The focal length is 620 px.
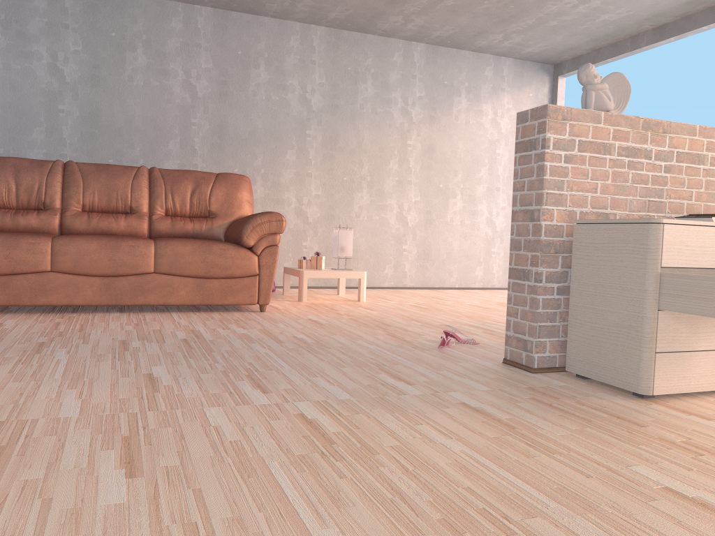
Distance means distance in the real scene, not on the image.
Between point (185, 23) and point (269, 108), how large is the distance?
100cm

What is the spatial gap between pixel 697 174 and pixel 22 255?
11.3ft

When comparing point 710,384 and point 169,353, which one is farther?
point 169,353

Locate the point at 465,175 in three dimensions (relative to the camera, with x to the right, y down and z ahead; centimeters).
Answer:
(113, -97, 646)

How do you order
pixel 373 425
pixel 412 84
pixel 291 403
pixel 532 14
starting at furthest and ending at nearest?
pixel 412 84
pixel 532 14
pixel 291 403
pixel 373 425

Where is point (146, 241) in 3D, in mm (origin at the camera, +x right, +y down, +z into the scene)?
(-1273, -163, 3743)

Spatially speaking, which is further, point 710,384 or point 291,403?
point 710,384

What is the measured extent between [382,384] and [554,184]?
3.42ft

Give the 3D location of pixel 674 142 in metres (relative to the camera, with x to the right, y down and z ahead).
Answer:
(1.35, -0.54, 2.65)

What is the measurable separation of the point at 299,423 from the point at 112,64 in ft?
14.8

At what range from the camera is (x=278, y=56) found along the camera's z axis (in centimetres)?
567

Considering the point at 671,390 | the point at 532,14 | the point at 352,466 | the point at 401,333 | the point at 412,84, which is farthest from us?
the point at 412,84

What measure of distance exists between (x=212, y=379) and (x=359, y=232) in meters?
4.03

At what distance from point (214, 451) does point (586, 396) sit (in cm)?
129

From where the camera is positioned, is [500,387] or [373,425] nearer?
[373,425]

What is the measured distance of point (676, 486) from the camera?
4.39 feet

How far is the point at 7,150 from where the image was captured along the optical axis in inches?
194

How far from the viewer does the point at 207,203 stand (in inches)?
177

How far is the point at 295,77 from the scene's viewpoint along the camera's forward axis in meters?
5.75

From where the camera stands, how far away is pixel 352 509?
1167 mm

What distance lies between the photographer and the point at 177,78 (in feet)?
17.6

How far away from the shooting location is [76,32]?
506 centimetres

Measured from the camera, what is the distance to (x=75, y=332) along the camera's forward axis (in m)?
2.98
